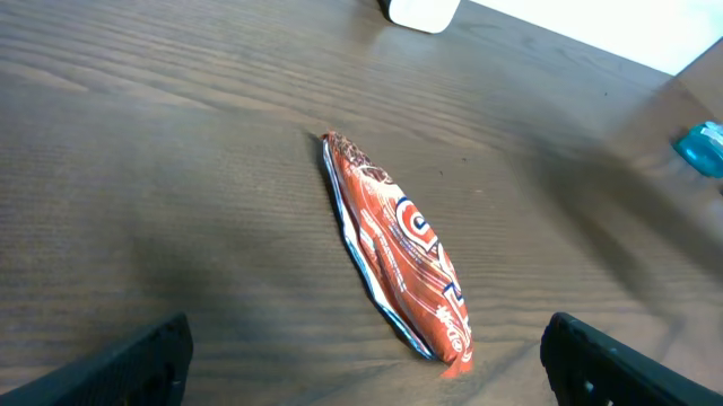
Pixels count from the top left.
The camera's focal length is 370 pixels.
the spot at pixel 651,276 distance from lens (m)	0.353
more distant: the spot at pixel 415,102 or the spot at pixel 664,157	spot at pixel 664,157
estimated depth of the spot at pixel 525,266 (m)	0.290
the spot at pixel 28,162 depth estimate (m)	0.187
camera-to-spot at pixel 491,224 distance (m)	0.302
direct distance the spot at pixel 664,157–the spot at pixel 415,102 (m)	0.439
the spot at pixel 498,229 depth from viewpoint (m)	0.303
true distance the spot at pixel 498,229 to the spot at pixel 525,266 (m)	0.036
